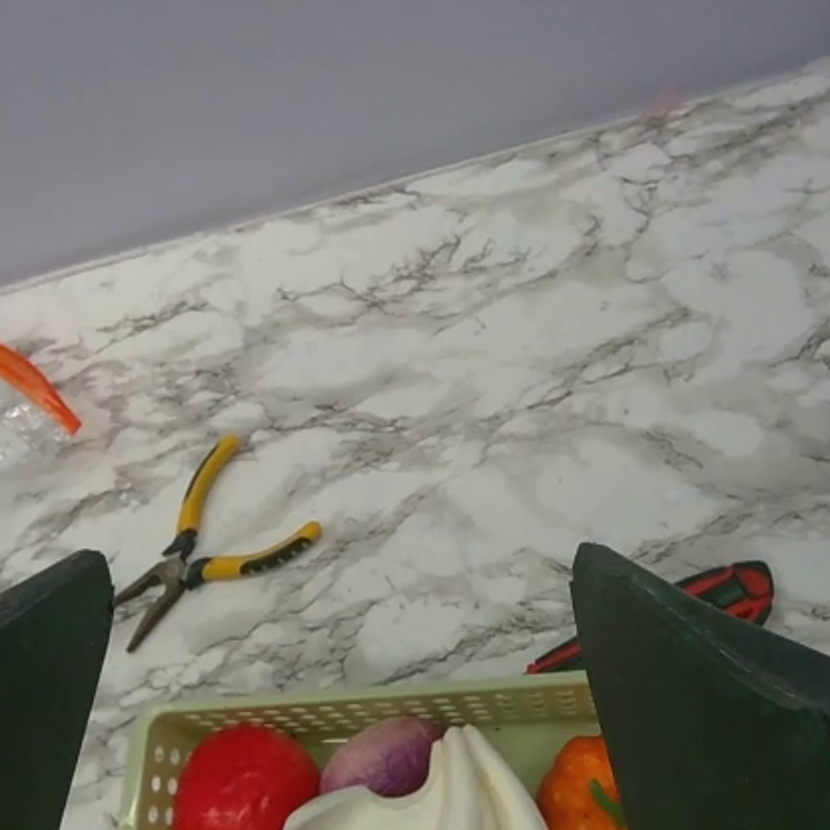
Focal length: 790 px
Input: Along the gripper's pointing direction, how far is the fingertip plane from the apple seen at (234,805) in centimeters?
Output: approx. 3.7 cm
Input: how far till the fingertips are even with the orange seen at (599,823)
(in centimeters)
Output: approx. 2.2 cm
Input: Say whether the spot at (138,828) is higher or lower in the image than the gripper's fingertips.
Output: lower
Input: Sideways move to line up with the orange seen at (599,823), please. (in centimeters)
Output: right 11.2 cm
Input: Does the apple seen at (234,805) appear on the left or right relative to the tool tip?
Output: left
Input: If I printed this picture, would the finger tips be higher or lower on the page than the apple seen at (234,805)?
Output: higher
